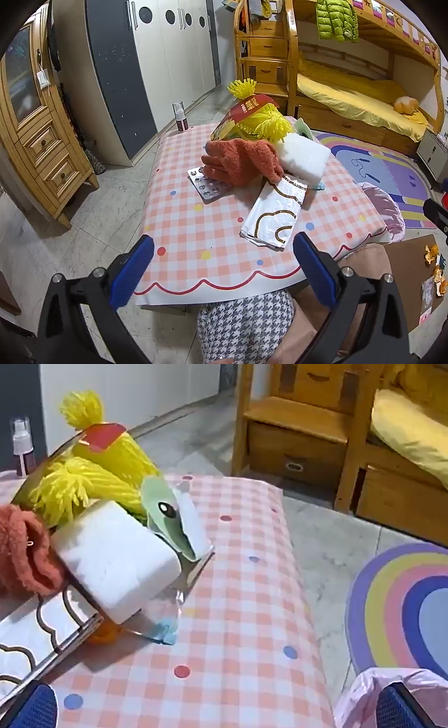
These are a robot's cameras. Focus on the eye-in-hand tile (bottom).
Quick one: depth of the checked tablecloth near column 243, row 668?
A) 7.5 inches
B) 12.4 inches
B) 12.4 inches
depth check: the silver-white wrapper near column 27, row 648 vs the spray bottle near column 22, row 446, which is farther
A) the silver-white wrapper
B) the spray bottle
B) the spray bottle
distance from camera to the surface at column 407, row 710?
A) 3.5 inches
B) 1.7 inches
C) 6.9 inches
A) 3.5 inches
